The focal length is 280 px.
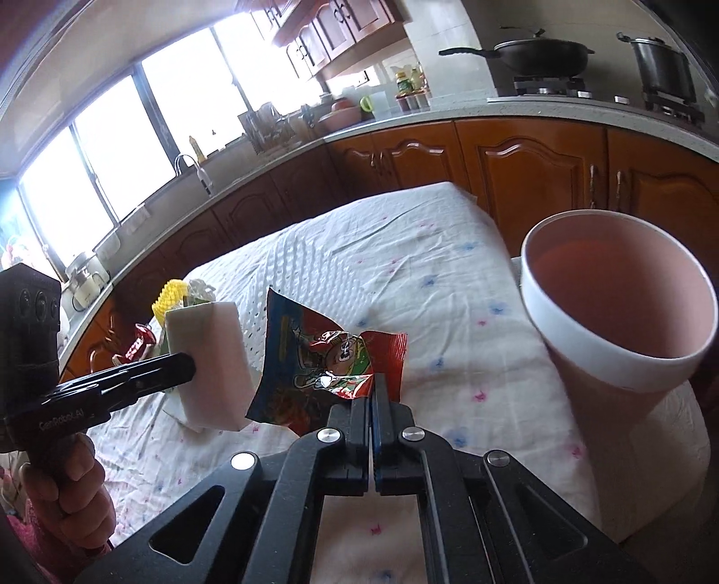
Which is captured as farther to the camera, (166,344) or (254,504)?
(166,344)

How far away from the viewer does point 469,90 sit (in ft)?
2.560

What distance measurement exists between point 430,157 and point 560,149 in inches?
19.10

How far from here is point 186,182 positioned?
1414mm

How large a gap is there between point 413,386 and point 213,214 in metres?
1.435

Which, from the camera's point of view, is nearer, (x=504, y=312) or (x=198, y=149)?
(x=504, y=312)

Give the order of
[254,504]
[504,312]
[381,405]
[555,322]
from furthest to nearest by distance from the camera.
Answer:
[504,312]
[555,322]
[381,405]
[254,504]

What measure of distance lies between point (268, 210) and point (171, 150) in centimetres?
106.8

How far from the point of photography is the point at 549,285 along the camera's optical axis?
0.832 feet

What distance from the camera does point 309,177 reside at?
4.574 feet

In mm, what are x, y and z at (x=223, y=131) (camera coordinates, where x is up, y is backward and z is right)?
(1260, -1483, -1008)

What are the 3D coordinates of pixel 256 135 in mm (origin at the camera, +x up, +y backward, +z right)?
(1113, -1430, -697)

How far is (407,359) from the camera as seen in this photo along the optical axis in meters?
0.198

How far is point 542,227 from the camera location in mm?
218

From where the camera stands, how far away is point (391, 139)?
94.2 cm

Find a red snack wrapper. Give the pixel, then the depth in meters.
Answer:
(328, 364), 0.127 meters

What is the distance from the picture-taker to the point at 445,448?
71 mm

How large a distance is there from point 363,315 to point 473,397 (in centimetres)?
12.6
